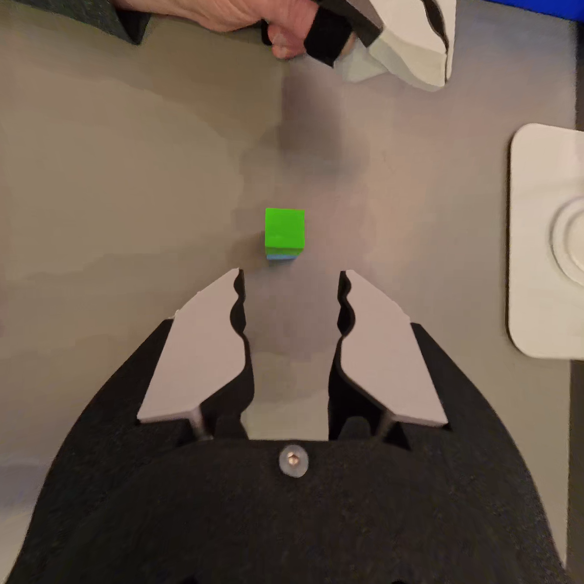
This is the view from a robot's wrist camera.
What is the true 3D distance from the grey table at pixel (x=126, y=189) to the green foam cube at pixel (x=284, y=229)? Roughly is fine.
0.14 m.
How distant is the point at (x=559, y=457) from the point at (x=569, y=423)? Roughly is fine.
0.03 m.
What depth does the camera see the grey table at pixel (x=126, y=189) at? Roughly is fine.
0.19 m.
Depth estimate for the point at (x=18, y=52), please. Roughly is fine.
0.19 m.
What is the depth value of the green foam cube at pixel (x=284, y=229)? Roughly is fine.
0.16 m.
